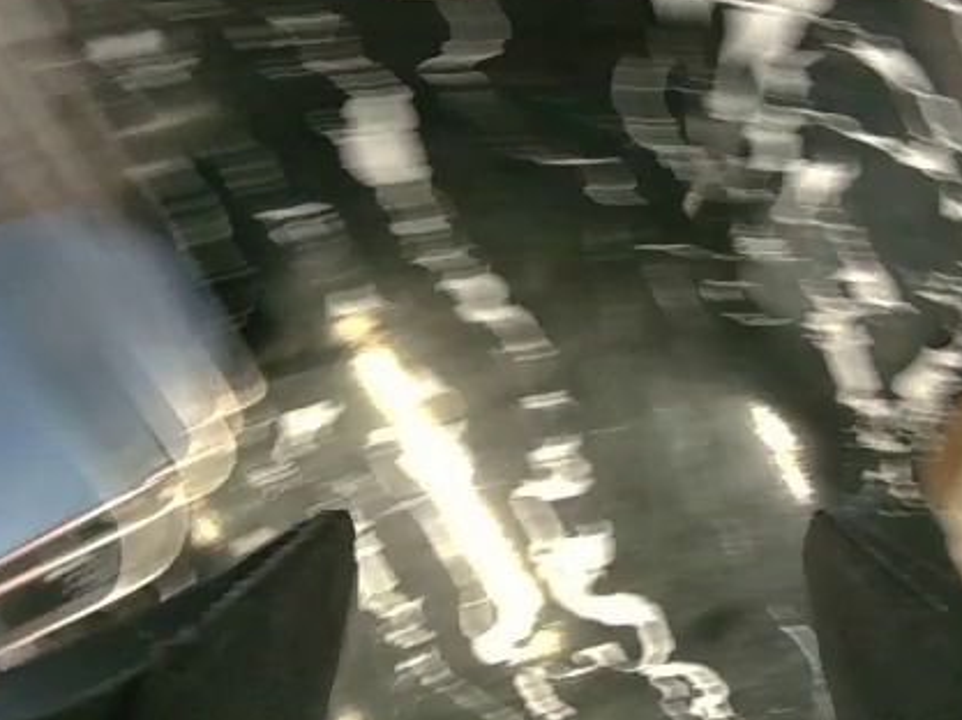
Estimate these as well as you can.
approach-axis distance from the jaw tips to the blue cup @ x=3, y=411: 2.1 in.
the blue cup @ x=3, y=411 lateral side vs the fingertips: Left.
